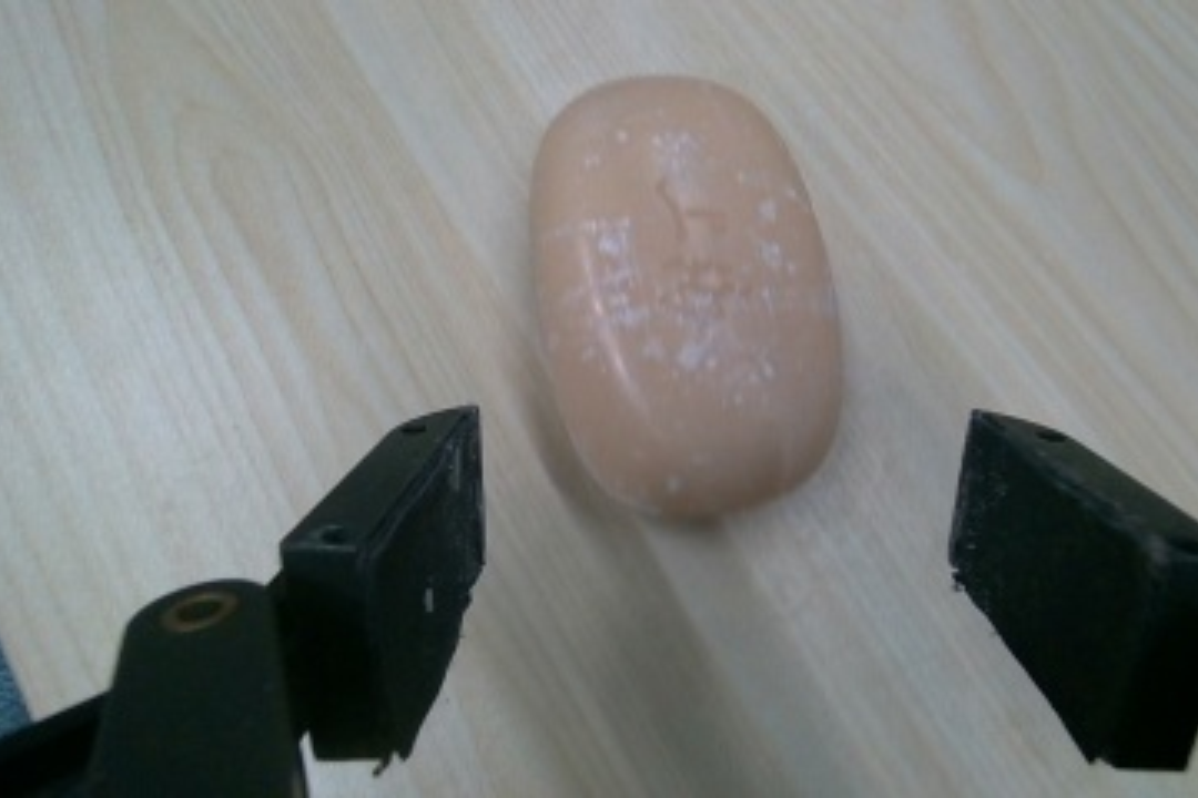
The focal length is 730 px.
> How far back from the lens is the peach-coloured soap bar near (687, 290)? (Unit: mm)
About 132 millimetres.
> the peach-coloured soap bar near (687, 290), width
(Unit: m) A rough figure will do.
Probably around 0.06 metres.
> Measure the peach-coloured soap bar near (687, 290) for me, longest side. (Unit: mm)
It's 89 millimetres long.
